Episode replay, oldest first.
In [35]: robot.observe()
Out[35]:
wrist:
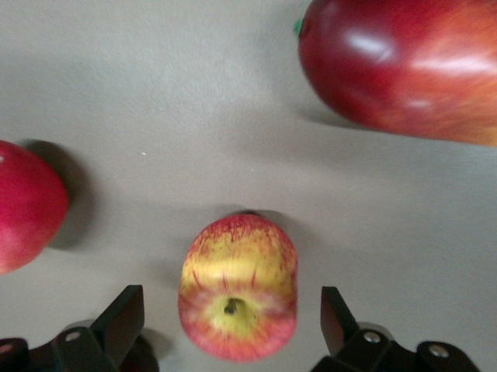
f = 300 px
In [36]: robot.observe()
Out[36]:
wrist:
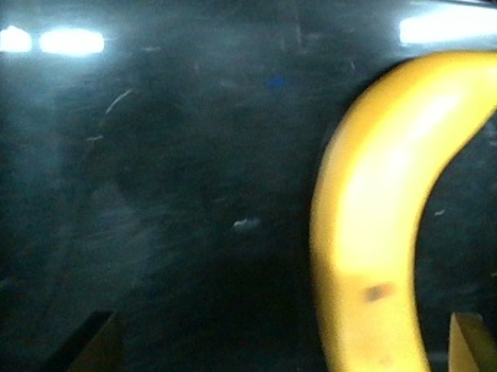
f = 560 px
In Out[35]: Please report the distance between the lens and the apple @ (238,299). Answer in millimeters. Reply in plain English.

The range from the camera to the apple @ (238,299) is 148 mm.

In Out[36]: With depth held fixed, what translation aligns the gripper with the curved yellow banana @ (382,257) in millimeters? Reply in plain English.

The sideways and vertical offset from the gripper's axis to the curved yellow banana @ (382,257) is 31 mm right and 17 mm up.

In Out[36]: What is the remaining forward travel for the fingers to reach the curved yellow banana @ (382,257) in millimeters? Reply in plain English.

The forward offset of the curved yellow banana @ (382,257) from the gripper's fingertips along the approach axis is 31 mm.

